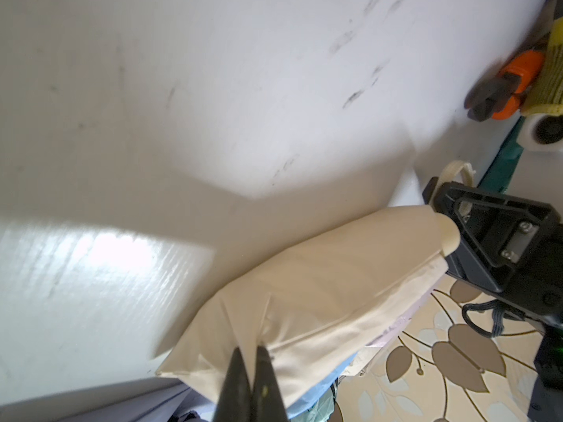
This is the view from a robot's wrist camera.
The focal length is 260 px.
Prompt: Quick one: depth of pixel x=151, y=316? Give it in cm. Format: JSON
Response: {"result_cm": 10.4}

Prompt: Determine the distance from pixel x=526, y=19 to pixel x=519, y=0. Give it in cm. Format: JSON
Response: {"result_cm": 3.1}

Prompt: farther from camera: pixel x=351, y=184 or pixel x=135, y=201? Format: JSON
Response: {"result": "pixel x=351, y=184"}

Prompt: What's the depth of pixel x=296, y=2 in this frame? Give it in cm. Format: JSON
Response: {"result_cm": 7.2}

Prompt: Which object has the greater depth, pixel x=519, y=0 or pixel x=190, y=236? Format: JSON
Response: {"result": "pixel x=519, y=0"}

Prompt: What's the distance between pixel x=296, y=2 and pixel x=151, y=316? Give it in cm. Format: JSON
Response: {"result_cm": 11.5}

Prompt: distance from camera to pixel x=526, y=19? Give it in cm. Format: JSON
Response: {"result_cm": 18.9}

